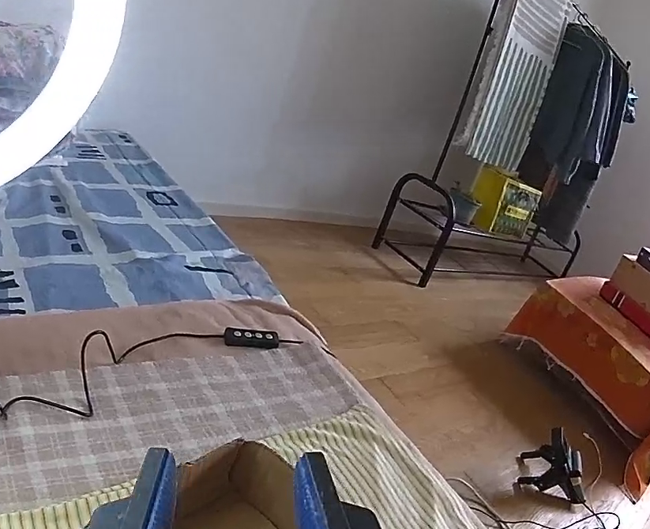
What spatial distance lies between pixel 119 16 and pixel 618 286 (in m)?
1.913

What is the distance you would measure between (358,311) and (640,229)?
2262 millimetres

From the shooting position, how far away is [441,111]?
225.6cm

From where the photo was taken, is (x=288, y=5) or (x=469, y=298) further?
(x=469, y=298)

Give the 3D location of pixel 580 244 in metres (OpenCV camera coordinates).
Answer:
(1.632, -0.181, 2.803)

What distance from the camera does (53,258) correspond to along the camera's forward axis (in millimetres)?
640

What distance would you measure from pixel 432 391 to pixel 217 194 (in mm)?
1078

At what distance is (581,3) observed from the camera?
236.5 cm

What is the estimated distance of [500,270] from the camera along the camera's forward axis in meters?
2.527

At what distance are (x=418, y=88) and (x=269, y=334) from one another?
1825mm

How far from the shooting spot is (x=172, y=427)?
419 mm

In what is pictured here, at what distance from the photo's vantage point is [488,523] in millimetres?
884

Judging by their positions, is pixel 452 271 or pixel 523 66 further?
pixel 452 271

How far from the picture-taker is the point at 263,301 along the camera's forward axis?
0.693 m

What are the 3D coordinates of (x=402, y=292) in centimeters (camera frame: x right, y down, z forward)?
(28.6, 9.8, 178.0)

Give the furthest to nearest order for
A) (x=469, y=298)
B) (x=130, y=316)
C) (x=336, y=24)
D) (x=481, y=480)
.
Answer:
(x=469, y=298)
(x=336, y=24)
(x=481, y=480)
(x=130, y=316)

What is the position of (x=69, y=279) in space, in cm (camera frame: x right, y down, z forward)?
(-34.6, 1.3, 60.2)

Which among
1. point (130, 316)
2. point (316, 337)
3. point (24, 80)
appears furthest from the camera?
point (24, 80)

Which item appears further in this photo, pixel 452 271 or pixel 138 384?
pixel 452 271

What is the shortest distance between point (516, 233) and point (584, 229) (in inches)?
37.96

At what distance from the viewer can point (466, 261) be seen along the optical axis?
2.406 m

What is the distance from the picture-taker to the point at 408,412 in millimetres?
1142

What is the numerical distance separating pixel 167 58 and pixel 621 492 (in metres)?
1.953
